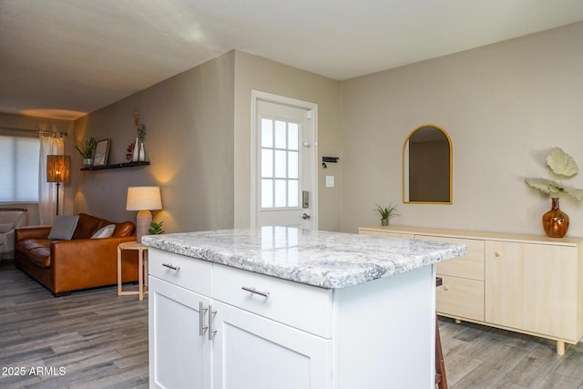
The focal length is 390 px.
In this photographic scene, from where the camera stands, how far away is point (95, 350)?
8.98 feet

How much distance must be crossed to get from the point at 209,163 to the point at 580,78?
10.6 ft

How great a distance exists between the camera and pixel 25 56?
3.77 metres

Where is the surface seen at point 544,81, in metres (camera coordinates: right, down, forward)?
(2.05, -0.92, 3.19)

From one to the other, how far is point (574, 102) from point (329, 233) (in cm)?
243

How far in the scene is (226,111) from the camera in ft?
12.2

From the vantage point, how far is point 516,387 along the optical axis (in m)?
2.26

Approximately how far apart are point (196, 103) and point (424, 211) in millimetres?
2601

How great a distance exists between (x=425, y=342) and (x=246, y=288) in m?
0.72

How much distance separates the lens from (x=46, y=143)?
685cm

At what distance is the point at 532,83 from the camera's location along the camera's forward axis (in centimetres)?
324

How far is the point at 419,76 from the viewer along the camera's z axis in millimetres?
3961

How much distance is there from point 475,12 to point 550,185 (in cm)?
144

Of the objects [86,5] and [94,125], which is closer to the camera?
[86,5]

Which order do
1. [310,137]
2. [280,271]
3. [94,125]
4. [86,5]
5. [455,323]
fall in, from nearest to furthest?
[280,271], [86,5], [455,323], [310,137], [94,125]

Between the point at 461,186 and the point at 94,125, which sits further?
the point at 94,125

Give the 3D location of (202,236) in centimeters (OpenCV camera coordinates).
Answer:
(-44, 21, 196)

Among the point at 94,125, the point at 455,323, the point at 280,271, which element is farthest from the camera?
the point at 94,125

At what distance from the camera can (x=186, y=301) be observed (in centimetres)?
164

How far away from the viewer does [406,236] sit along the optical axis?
3.56 m

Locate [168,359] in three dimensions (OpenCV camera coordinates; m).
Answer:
(-0.56, 0.74, 1.77)

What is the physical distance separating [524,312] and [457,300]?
1.61 ft
